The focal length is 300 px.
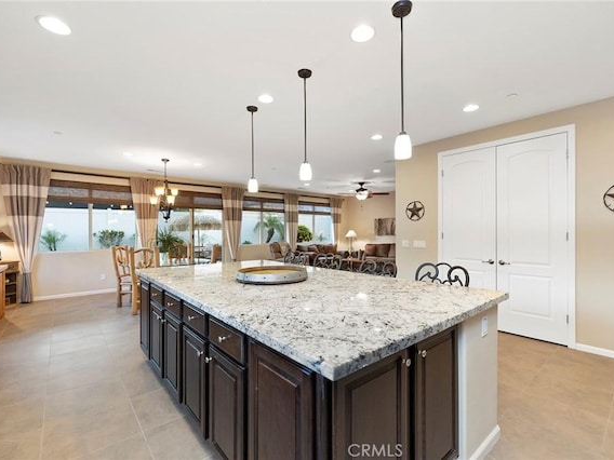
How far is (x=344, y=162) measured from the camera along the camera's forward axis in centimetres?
583

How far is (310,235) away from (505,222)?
711cm

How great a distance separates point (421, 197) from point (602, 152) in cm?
205

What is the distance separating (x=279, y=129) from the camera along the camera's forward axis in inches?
154

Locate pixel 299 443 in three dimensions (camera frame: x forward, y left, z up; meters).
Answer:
(1.08, 0.02, -0.77)

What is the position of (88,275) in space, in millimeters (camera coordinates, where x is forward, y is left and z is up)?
(6208, 4457, -936)

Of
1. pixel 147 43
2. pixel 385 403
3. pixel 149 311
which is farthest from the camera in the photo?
pixel 149 311

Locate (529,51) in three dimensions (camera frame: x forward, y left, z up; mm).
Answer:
(2182, -1661, 1337)

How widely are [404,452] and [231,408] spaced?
2.71 feet

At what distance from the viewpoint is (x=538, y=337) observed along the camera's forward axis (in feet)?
11.3

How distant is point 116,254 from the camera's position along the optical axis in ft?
17.1

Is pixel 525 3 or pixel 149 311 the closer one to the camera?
pixel 525 3

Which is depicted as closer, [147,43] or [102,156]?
[147,43]

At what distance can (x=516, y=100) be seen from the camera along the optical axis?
3.03m

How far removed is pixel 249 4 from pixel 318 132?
7.69 ft

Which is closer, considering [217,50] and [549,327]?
[217,50]

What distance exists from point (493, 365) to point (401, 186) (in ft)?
11.2

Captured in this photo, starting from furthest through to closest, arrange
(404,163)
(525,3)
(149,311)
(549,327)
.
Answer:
1. (404,163)
2. (549,327)
3. (149,311)
4. (525,3)

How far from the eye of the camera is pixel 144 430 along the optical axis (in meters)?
2.04

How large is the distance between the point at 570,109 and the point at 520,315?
2431mm

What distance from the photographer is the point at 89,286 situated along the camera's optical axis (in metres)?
6.23

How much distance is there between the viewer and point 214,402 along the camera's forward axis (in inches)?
65.7

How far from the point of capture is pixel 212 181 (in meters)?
7.84
